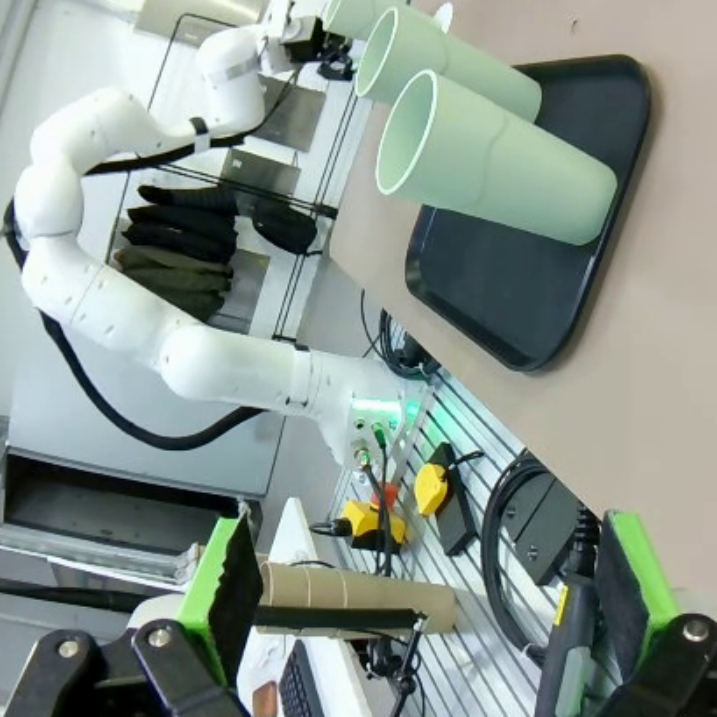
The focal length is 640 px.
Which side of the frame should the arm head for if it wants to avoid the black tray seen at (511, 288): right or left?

Left

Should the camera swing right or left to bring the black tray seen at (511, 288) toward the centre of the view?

Right

